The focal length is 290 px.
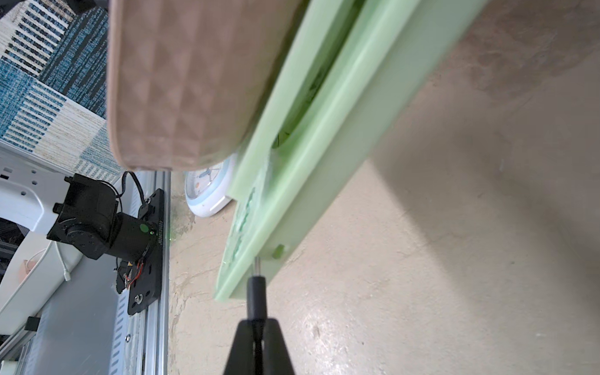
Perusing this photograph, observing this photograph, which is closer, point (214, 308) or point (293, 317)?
point (293, 317)

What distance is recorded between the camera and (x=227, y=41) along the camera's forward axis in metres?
0.068

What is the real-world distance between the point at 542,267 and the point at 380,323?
9.9 centimetres

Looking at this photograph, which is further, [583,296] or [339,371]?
[339,371]

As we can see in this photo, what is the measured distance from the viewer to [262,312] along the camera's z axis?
9.4cm

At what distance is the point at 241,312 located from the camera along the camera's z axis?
30.1 cm

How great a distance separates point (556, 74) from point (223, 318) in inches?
13.36

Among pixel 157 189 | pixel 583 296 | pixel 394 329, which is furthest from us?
pixel 157 189

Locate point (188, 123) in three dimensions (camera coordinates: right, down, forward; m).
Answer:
(-0.033, -0.018, 0.083)

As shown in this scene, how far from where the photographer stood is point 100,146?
0.664 metres

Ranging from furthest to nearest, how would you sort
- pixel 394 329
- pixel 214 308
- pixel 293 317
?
pixel 214 308, pixel 293 317, pixel 394 329

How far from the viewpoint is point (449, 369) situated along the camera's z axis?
192 millimetres

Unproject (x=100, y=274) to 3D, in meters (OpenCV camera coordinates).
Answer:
(-0.397, 0.160, 0.540)

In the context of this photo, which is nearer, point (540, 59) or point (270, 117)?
point (270, 117)

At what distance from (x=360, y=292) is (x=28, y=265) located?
100.4 cm

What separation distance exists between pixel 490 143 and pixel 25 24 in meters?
0.718

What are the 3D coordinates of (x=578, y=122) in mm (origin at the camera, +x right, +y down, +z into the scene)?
(168, -38, 203)

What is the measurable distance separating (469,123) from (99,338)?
0.572m

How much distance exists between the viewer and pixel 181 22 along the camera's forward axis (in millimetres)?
62

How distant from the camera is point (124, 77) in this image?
68mm

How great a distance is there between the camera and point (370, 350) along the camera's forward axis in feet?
0.722

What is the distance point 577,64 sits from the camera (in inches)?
8.45

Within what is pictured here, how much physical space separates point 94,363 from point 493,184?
559 millimetres
